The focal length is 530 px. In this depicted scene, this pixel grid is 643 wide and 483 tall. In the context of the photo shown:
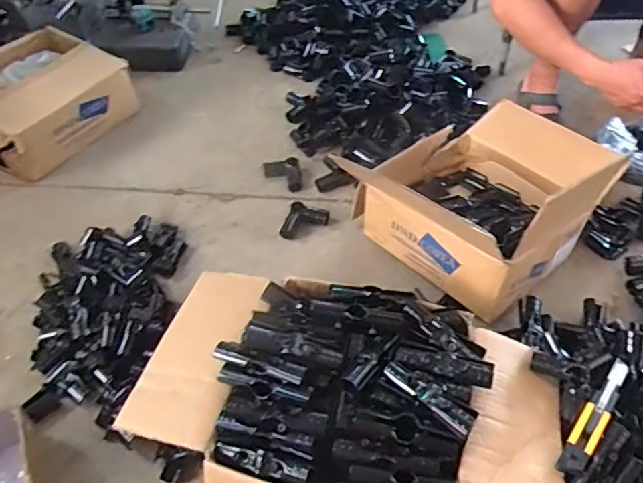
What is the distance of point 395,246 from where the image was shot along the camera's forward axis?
1015 millimetres

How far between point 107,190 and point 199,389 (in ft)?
1.96

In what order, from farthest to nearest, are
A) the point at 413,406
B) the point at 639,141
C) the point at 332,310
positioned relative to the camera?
the point at 639,141
the point at 332,310
the point at 413,406

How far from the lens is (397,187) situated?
94.9 cm

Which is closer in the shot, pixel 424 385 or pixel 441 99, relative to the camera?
pixel 424 385

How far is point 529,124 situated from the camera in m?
1.15

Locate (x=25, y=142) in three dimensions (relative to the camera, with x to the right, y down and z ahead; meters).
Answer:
(-0.610, -0.211, 1.168)

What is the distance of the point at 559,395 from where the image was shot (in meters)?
0.74

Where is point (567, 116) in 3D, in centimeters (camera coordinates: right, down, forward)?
(62.5, -31.9, 128.2)

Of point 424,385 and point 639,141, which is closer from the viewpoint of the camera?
point 424,385

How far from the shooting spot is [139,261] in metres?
1.04

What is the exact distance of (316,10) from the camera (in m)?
1.52

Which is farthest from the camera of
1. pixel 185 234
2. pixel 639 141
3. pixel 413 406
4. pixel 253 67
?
pixel 253 67

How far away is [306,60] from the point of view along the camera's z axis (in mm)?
1441

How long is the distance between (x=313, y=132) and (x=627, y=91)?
2.238ft

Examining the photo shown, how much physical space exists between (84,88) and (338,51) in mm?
628

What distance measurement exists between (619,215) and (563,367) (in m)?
0.50

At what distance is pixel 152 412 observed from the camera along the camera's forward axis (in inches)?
29.36

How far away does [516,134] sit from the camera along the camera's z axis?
44.89 inches

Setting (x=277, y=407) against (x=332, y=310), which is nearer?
(x=277, y=407)

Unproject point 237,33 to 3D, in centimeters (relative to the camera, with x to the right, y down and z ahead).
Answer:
(-24.9, -63.0, 160.4)

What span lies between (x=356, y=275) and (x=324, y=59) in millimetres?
677

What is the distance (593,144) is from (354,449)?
3.016 feet
